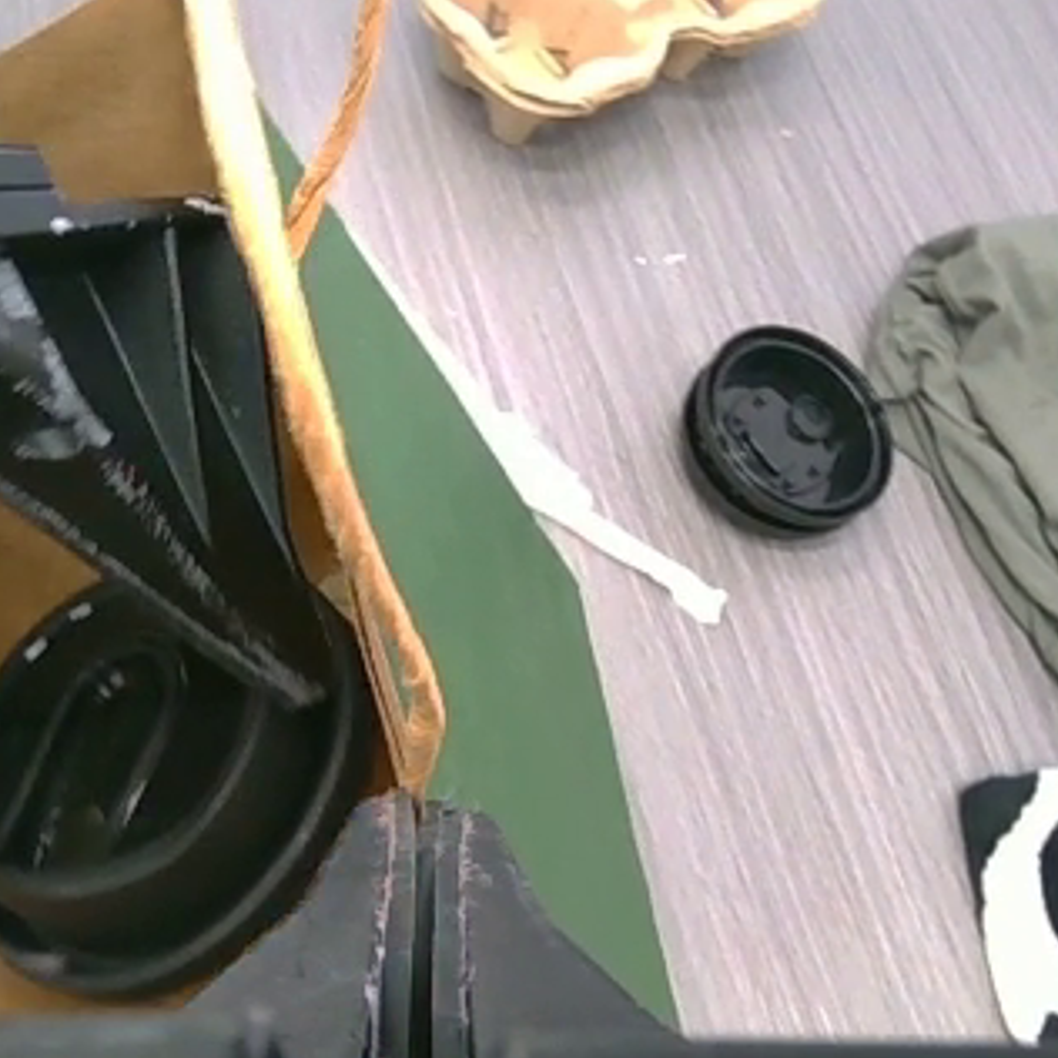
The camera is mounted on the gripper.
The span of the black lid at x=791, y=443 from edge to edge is 9 cm.
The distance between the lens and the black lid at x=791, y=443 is 56 cm.
